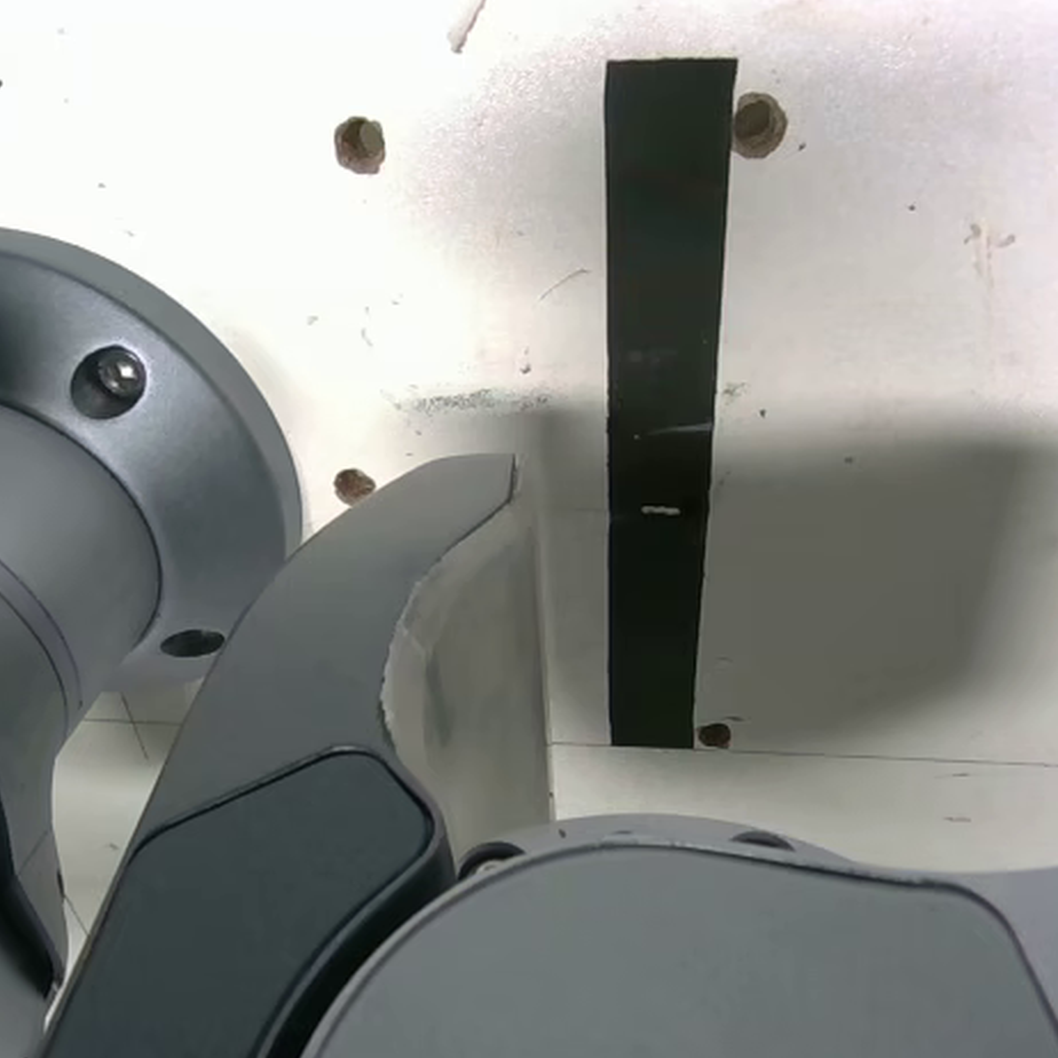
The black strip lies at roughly 7 inches from the camera.
